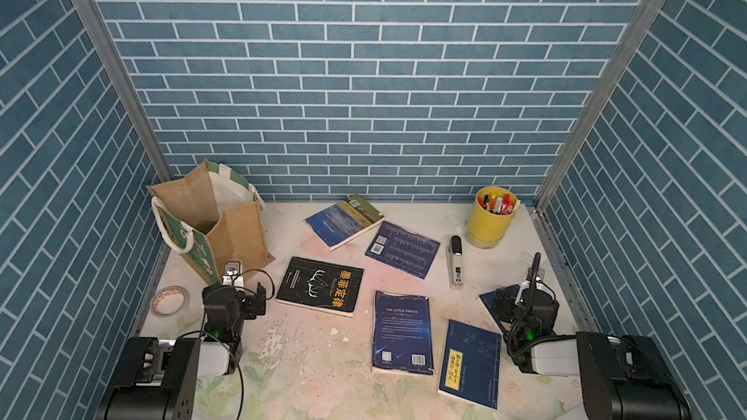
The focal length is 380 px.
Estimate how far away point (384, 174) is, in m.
1.178
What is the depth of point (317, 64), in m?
0.917
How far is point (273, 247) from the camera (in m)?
1.126
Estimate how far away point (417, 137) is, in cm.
109.0
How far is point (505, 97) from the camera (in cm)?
99.4
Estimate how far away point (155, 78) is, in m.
0.943
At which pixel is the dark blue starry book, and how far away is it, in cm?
(402, 331), 94.7 cm
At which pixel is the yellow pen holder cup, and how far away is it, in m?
(486, 229), 1.070 m
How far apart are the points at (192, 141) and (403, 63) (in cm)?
62.5
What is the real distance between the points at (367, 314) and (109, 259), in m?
0.640
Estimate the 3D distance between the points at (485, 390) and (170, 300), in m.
0.808
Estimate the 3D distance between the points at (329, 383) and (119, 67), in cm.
89.7
